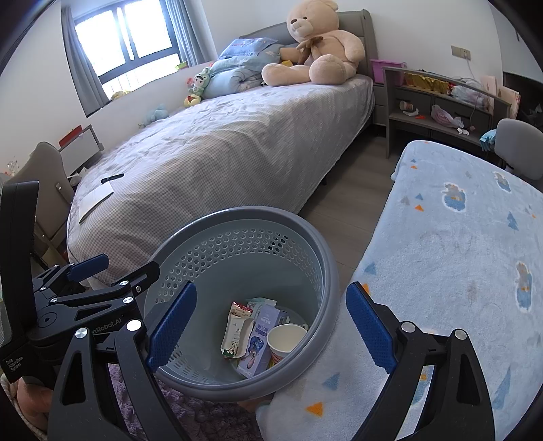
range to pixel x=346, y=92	0.879 metres
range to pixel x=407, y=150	0.390 metres
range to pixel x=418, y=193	0.286 metres
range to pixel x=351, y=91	0.919 metres
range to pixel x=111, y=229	0.353 metres
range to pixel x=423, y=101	0.937 metres
